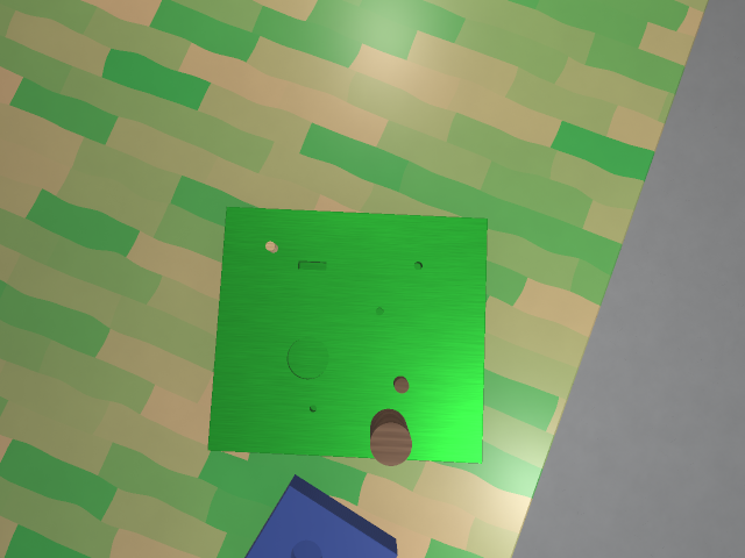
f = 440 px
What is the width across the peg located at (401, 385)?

~0.4 in.

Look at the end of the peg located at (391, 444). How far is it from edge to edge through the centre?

~1.1 in.

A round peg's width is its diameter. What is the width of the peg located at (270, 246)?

~0.3 in.

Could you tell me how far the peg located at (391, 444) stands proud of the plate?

~1.7 in.

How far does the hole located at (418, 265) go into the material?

~0.4 in.

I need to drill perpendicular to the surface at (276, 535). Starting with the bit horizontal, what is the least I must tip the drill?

~90 degrees.

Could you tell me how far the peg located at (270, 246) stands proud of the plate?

~0.4 in.

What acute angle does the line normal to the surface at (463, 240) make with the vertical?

~0 degrees.

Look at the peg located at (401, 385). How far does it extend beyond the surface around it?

~0.6 in.

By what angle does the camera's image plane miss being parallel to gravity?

~85 degrees.

